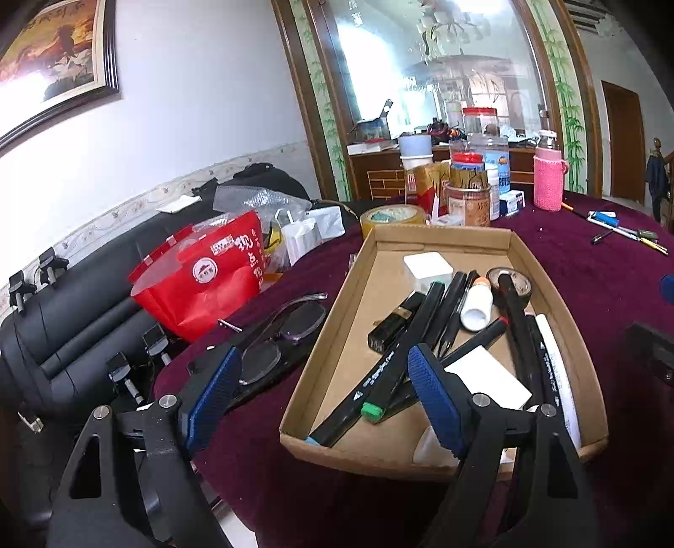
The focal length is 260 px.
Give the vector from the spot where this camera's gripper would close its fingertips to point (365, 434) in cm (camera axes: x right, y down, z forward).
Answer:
(2.7, 6.7, 1.5)

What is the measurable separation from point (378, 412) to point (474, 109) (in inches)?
22.82

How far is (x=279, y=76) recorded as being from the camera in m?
1.418

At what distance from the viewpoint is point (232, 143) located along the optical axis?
1.344 meters

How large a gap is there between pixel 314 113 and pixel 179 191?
100.5 cm

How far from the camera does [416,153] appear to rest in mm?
453

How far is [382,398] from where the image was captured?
140 mm

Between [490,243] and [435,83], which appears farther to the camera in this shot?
[435,83]

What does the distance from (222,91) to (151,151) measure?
1.914 ft

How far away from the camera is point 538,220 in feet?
1.267

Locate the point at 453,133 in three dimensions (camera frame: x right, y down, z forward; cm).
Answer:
(67.5, -74.7, 108.6)

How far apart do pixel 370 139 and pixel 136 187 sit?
4.088 ft

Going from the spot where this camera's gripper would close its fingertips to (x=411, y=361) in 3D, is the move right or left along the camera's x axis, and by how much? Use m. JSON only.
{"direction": "right", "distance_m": 0.041}

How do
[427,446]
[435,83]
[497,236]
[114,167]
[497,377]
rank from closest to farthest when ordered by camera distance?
1. [427,446]
2. [497,377]
3. [497,236]
4. [114,167]
5. [435,83]

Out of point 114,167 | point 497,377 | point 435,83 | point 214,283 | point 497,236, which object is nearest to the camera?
point 497,377

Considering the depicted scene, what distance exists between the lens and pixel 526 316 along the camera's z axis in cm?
18.2

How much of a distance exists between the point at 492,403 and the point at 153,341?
93.4 cm

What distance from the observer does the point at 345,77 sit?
130.9 cm

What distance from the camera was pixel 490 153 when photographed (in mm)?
422

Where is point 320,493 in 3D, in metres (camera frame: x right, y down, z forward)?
(-0.002, 0.133, 0.119)

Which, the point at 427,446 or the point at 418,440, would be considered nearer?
the point at 427,446

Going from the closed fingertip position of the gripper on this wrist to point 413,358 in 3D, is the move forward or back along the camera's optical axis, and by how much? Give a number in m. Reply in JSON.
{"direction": "back", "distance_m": 0.021}

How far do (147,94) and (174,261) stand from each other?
1.040 m

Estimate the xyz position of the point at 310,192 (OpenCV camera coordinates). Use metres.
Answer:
(-0.097, -0.624, 1.840)

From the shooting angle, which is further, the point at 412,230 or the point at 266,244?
the point at 266,244

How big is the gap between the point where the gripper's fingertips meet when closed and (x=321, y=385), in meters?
0.061

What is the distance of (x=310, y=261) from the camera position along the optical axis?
0.403m
